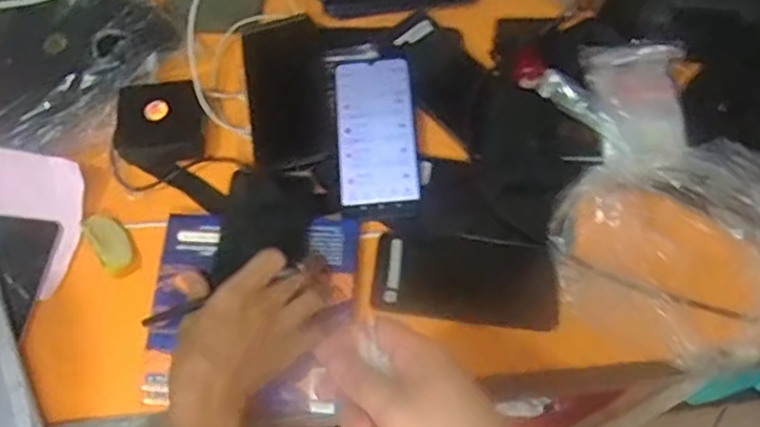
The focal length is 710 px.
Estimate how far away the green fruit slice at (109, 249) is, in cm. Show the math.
Opposite edges: (93, 214), (128, 271)
True size across the view ≈ 6.2 cm
Size in pixels = √((128 − 93)² + (271 − 214)²) = 67 px
Distance = focal length × true size / size in pixels = 710 × 6.2 / 67 = 65.7 cm
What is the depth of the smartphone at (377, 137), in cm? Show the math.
Opposite edges: (364, 60), (377, 218)
True size across the view ≈ 15.3 cm
Size in pixels = √((377 − 364)² + (218 − 60)²) = 159 px
Distance = focal length × true size / size in pixels = 710 × 15.3 / 159 = 68.3 cm
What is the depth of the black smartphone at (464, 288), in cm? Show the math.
Opposite edges: (375, 268), (558, 292)
True size across the view ≈ 16.8 cm
Size in pixels = √((558 − 375)² + (292 − 268)²) = 185 px
Distance = focal length × true size / size in pixels = 710 × 16.8 / 185 = 64.5 cm
